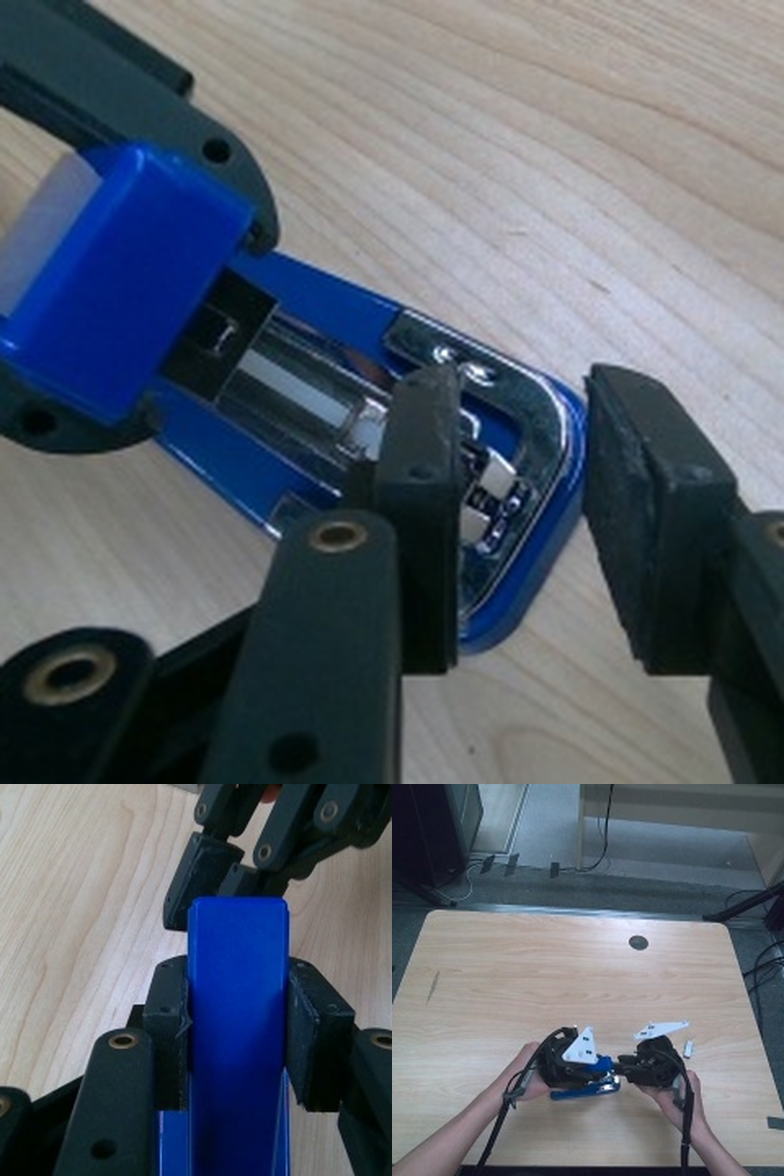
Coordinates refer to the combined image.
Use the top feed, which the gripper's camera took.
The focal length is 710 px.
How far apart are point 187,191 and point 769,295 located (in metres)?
0.119

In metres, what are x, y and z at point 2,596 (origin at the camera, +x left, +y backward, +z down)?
(0.091, -0.178, 0.048)

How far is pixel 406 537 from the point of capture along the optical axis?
6.9 centimetres

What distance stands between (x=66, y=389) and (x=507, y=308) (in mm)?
105

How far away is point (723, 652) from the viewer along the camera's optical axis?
65mm

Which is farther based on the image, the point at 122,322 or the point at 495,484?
the point at 495,484

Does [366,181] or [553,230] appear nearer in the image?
[553,230]

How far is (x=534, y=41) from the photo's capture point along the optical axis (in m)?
0.183

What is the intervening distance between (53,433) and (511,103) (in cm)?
14.1

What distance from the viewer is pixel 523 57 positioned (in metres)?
0.182

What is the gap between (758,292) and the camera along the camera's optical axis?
14.0cm

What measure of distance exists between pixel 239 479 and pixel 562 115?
0.377 feet

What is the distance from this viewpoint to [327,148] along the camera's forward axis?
193 millimetres

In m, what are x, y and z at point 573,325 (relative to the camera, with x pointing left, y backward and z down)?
(-0.040, -0.152, -0.015)

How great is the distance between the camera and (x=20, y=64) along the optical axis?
0.079m

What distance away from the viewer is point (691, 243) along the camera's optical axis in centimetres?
14.9

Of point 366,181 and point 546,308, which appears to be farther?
point 366,181

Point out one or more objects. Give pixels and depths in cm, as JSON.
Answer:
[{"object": "stapler", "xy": [269, 394], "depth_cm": 14.5}]
